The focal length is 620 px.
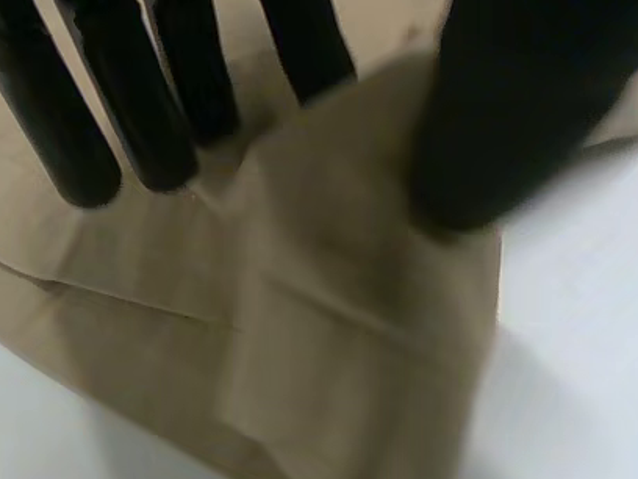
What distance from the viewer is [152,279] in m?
0.19

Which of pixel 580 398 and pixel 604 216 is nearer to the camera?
pixel 580 398

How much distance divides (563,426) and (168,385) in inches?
4.07

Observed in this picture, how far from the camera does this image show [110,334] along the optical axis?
181 millimetres

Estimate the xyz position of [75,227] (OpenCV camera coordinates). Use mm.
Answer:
(-82, -4, 201)

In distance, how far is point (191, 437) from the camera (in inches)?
6.38

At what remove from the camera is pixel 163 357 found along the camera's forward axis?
0.17 m

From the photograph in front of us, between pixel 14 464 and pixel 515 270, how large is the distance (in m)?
0.15

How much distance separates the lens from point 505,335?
0.17 metres

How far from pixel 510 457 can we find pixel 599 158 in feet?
0.35

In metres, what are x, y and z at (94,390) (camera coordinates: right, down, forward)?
(-0.064, 0.043, 0.170)

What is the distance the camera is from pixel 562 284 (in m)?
0.18

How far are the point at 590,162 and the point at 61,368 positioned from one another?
0.586 ft

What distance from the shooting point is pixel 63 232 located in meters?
0.20

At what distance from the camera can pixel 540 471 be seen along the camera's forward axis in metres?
0.15

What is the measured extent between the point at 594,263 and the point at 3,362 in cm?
17.7

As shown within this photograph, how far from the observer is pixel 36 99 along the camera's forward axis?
0.11 meters

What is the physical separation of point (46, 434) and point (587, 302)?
0.508 ft

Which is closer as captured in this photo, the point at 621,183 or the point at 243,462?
the point at 243,462

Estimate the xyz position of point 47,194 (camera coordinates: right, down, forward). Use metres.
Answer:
(-0.097, -0.016, 0.211)

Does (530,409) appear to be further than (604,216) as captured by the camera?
No
